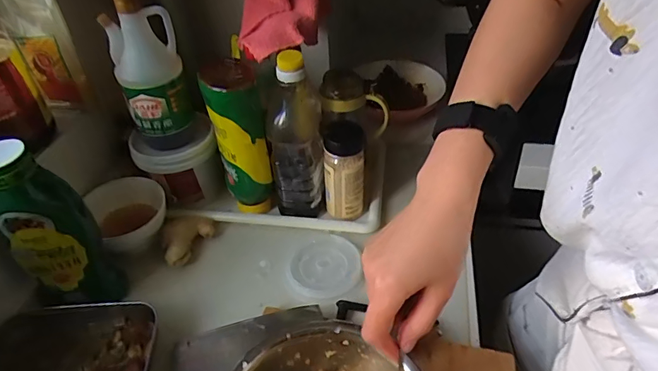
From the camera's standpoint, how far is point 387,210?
0.711m

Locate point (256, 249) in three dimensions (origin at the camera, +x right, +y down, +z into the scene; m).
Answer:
(-0.109, 0.096, 0.667)

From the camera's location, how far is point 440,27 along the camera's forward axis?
5.312 ft

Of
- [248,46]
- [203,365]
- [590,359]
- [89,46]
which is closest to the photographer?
[590,359]

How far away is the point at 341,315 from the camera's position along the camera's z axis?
0.573 meters

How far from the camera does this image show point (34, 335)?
540mm

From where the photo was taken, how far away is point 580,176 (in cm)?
31.3

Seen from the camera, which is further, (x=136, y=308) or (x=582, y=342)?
(x=136, y=308)

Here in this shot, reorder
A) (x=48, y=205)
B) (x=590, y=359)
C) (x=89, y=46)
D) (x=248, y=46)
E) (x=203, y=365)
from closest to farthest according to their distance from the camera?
(x=590, y=359)
(x=48, y=205)
(x=203, y=365)
(x=248, y=46)
(x=89, y=46)

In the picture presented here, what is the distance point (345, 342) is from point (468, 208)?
199 mm

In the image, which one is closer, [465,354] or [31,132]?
[465,354]

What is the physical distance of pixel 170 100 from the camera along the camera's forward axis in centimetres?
62.0

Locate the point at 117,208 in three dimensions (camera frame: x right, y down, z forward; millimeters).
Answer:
(-333, 36, 697)

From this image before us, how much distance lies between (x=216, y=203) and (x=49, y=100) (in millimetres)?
287

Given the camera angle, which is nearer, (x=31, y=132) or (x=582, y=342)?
(x=582, y=342)

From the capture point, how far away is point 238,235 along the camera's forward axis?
692mm

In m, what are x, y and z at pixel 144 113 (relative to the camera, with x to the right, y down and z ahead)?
(-0.256, -0.100, 0.617)

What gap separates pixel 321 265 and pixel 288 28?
33.7 centimetres

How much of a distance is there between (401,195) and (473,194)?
0.393 m

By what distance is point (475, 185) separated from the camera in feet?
1.110

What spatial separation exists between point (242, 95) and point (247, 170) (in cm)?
11.6

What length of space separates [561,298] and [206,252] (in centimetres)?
47.5

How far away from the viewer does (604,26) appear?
0.830 feet
